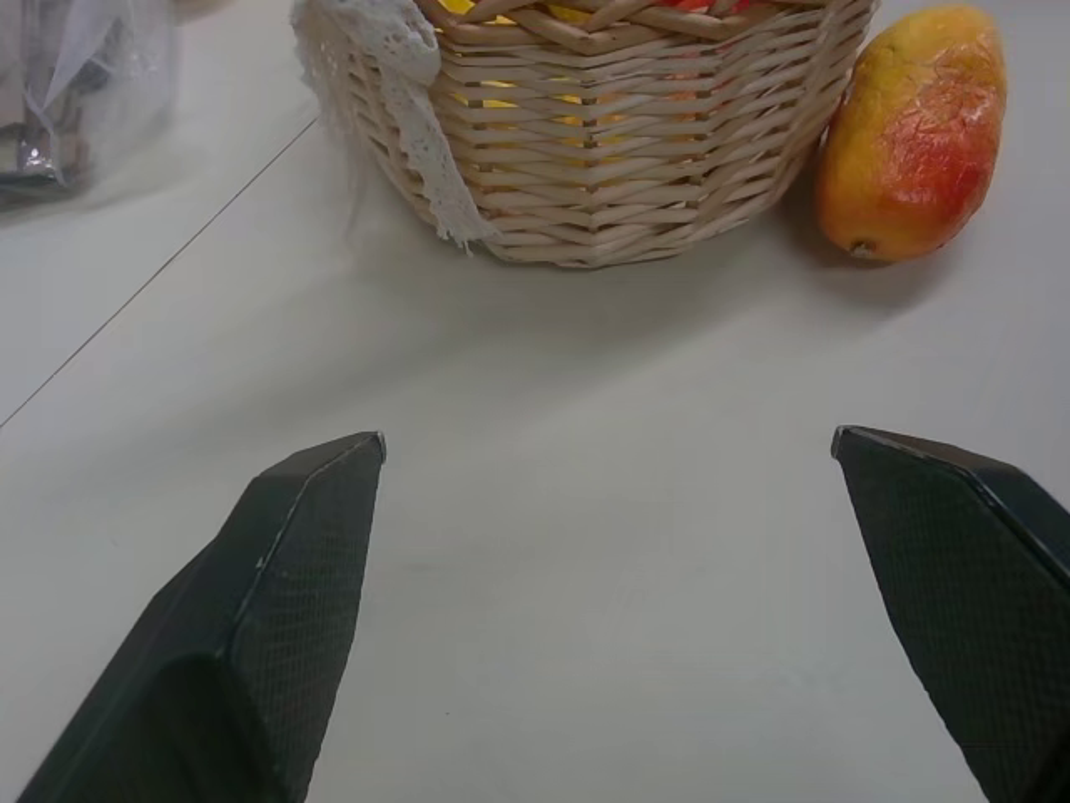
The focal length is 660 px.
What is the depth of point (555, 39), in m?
0.172
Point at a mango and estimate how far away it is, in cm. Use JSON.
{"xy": [912, 146], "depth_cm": 21.1}
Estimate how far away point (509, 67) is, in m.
0.184
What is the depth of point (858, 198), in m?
0.219
